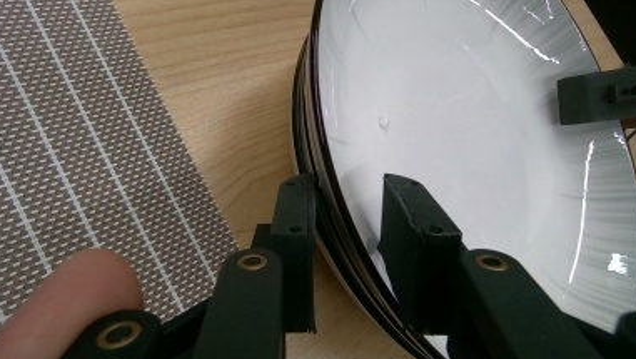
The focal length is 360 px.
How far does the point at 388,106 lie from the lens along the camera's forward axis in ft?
0.48

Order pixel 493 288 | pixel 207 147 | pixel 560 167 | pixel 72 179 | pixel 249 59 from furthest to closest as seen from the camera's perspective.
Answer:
pixel 560 167
pixel 249 59
pixel 207 147
pixel 72 179
pixel 493 288

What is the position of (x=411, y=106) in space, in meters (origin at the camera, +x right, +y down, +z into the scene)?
(0.041, -0.033, 0.161)

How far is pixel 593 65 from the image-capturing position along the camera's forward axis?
19.0 centimetres

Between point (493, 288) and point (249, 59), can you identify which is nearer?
point (493, 288)

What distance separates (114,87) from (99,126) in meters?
0.01

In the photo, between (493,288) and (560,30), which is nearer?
(493,288)

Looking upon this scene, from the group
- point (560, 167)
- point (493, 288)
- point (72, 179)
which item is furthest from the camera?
point (560, 167)

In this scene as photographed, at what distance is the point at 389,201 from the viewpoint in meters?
0.09

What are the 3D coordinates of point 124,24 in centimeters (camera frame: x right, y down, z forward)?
(-7.0, -5.6, 13.0)

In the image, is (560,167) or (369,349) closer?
(369,349)

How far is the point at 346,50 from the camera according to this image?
13.0cm

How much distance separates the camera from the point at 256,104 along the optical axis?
14.7 cm

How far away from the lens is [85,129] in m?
0.11

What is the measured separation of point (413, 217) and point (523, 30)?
163 mm

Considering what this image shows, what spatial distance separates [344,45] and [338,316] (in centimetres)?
9.9

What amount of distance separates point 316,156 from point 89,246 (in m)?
0.07

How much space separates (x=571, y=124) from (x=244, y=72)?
159 millimetres

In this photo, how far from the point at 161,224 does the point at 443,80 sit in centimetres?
13.9

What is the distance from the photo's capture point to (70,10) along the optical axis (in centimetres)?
12.3

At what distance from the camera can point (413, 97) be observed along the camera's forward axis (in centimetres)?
16.2

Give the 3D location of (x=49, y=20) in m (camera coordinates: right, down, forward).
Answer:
(-0.089, -0.052, 0.118)

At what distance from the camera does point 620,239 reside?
0.17m
